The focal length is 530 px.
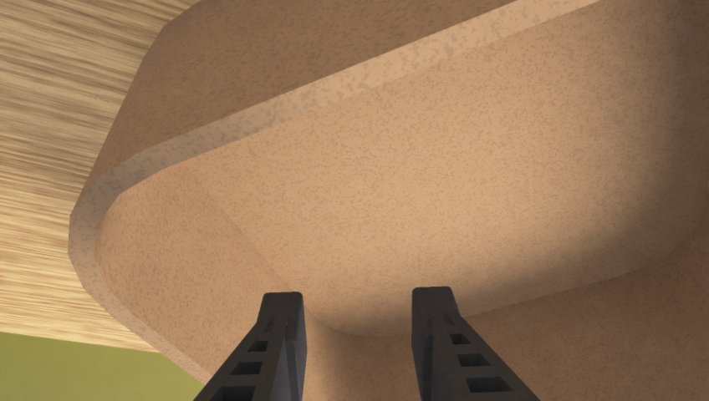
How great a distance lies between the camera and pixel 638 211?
0.862ft

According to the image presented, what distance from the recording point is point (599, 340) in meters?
0.280

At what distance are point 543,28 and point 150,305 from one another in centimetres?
16.9

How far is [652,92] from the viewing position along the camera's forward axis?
213 millimetres

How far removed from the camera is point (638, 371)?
0.863ft

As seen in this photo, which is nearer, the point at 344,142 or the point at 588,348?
the point at 344,142

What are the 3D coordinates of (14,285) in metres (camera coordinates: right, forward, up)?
(-0.181, 0.280, -0.045)

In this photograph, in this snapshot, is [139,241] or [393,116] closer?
[139,241]

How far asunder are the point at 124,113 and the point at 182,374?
2075 millimetres

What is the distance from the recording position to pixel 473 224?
26.2 centimetres

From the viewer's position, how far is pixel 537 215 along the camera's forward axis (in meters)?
0.261

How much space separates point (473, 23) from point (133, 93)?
0.101 meters

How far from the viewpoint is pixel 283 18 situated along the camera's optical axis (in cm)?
14.1

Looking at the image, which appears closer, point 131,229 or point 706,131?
point 131,229

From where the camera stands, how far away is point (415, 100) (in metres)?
0.210

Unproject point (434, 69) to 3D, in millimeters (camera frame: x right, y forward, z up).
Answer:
(30, 200, 50)

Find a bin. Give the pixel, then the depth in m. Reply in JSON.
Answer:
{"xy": [416, 189], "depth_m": 0.243}

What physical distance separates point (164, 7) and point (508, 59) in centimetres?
12.6
